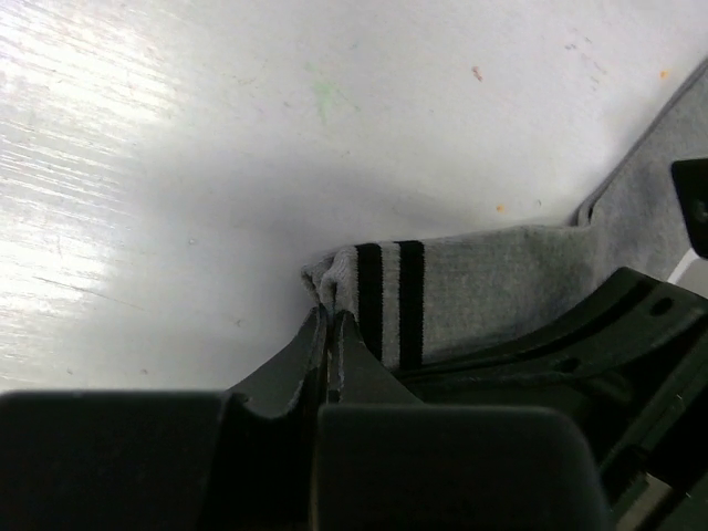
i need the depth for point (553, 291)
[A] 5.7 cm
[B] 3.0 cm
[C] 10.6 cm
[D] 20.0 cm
D

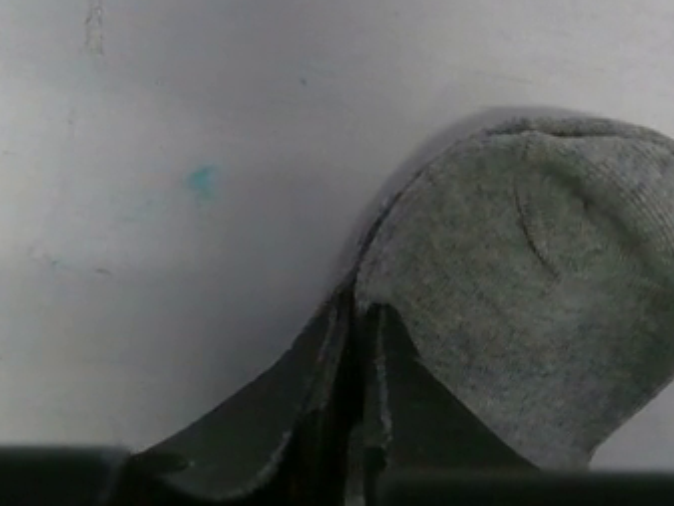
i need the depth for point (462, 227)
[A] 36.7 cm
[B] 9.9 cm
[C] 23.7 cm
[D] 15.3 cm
D

